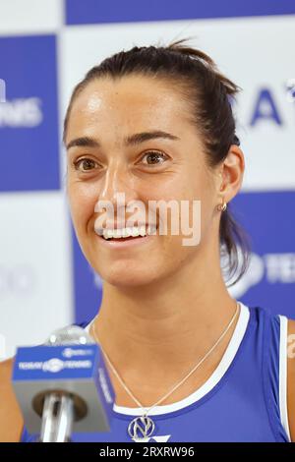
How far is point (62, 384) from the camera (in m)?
1.953
